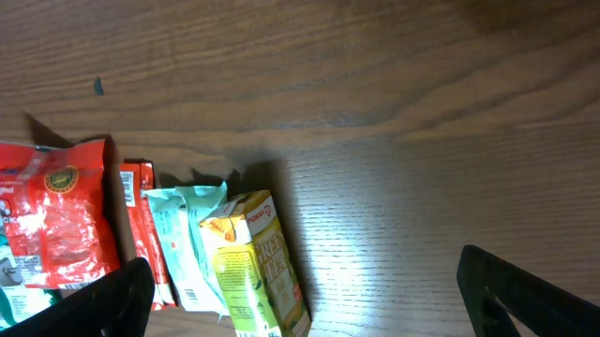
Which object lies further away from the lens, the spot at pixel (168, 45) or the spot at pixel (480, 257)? The spot at pixel (168, 45)
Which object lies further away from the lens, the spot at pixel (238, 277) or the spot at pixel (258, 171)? The spot at pixel (258, 171)
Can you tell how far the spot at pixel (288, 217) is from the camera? 25.6 centimetres
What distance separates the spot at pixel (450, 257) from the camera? 22.9 centimetres
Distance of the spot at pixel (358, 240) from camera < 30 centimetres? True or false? True
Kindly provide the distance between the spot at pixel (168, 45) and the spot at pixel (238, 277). 19.3 centimetres
